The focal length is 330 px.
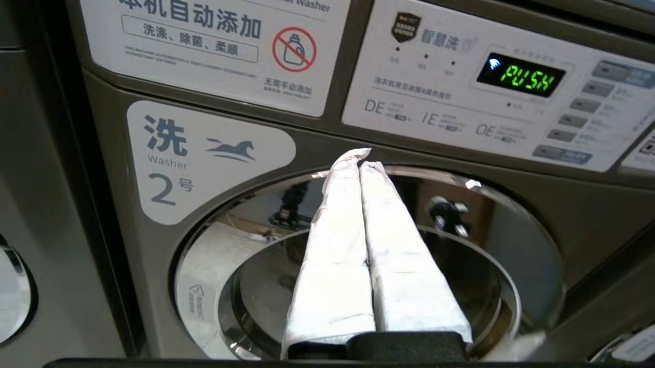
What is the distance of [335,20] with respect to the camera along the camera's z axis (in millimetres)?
237

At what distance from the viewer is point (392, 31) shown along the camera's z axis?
23.9 centimetres

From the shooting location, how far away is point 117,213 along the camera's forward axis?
0.387m

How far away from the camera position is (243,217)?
373 millimetres

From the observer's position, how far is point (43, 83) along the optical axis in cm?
29.4

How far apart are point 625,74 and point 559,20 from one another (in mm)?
80

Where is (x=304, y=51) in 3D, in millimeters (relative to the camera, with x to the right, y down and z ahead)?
(-18, -107, 254)

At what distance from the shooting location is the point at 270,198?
13.85 inches

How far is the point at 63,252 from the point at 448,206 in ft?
1.528

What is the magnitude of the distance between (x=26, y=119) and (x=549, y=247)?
0.548 meters

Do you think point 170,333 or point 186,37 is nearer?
point 186,37

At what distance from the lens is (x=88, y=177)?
0.372 meters

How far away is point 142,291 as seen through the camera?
0.468 metres

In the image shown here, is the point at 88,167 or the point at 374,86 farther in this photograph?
the point at 88,167

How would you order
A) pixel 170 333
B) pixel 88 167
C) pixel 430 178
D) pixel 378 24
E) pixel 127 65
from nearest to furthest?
pixel 378 24 → pixel 127 65 → pixel 430 178 → pixel 88 167 → pixel 170 333

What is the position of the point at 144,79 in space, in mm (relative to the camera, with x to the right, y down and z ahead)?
(-153, -93, 274)

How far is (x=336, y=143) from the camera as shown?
31.2 cm

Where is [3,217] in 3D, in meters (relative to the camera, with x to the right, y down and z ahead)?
(-0.357, 0.029, 0.362)

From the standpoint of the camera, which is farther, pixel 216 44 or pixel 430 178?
pixel 430 178

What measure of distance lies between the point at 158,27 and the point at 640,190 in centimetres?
47.2

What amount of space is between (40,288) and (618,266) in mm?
773

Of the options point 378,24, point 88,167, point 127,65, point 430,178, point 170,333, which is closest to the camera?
point 378,24

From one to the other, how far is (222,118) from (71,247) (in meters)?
0.286
